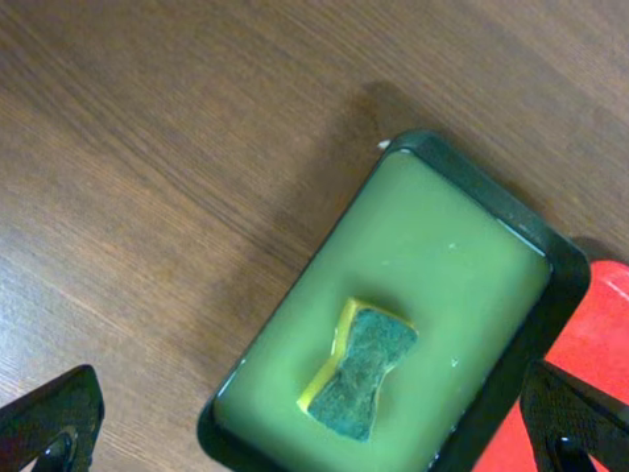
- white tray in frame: no
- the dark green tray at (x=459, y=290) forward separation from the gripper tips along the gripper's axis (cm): 22.0
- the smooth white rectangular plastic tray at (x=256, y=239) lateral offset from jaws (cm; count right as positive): can't see any smooth white rectangular plastic tray
